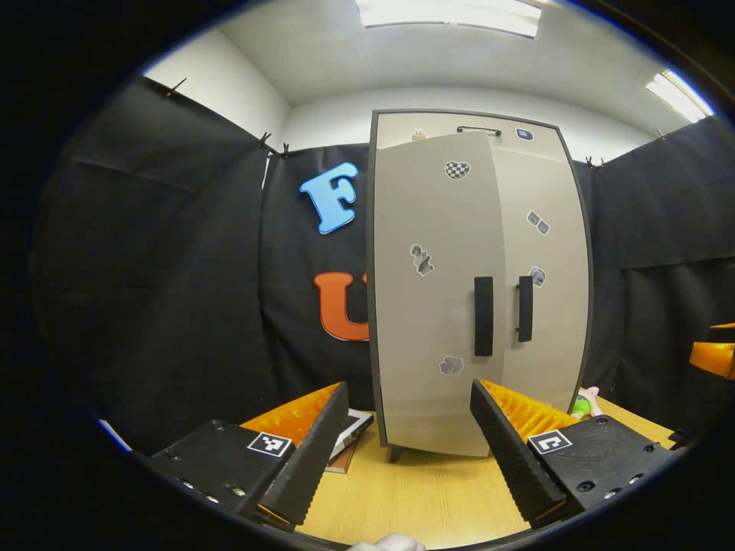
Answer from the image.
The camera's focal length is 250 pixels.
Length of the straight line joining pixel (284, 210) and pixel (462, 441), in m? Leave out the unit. 1.066
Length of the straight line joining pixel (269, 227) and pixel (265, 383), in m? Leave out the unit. 0.708
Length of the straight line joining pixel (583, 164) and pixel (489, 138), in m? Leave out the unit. 0.890
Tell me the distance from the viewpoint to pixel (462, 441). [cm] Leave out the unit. 36.8
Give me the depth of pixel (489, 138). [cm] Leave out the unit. 42.8
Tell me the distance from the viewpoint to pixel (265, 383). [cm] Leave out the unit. 82.6
